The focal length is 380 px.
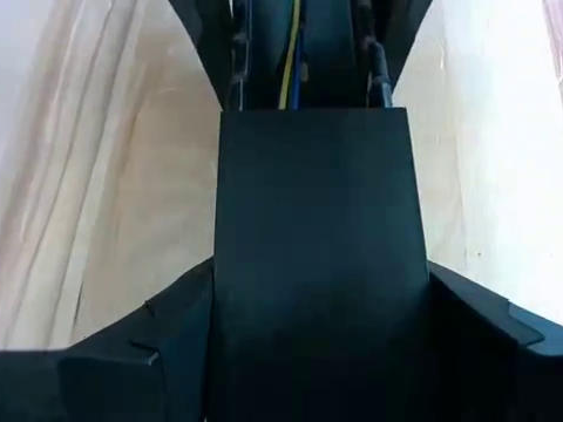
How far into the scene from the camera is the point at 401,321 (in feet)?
0.266

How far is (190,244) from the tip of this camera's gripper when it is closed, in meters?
0.054

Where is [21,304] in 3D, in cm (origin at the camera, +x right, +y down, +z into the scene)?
(-8.9, 3.2, 13.2)

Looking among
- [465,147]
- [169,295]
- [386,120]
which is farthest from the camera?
[465,147]

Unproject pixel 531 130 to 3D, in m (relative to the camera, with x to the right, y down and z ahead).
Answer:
(0.098, -0.032, 0.146)

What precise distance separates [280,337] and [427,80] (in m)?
0.125

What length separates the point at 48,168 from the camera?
0.486 ft

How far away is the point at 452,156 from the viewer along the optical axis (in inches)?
5.65

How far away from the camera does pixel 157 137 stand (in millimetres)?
151

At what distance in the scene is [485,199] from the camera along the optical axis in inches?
5.41

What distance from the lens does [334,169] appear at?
9.4 cm

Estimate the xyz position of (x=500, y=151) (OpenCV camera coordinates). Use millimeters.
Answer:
(84, -23, 143)

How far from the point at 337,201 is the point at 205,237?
0.204 ft

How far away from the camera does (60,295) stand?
5.20 inches

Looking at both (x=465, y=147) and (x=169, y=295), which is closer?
(x=169, y=295)

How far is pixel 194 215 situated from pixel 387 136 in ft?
0.248

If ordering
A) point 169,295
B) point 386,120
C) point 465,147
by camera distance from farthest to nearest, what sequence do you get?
1. point 465,147
2. point 386,120
3. point 169,295

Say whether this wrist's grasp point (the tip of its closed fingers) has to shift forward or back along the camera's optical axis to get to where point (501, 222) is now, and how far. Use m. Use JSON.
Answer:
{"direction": "forward", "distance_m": 0.026}

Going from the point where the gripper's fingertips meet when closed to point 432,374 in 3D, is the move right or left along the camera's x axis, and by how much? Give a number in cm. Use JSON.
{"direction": "right", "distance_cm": 1.8}

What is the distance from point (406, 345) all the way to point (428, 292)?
13mm

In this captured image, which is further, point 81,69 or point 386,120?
point 81,69

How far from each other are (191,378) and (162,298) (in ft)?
0.054

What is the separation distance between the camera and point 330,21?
4.54 inches

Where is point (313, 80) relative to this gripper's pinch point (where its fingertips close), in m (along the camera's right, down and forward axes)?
(-0.004, -0.058, 0.004)

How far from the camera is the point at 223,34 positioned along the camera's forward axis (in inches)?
4.38

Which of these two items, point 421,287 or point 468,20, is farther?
point 468,20
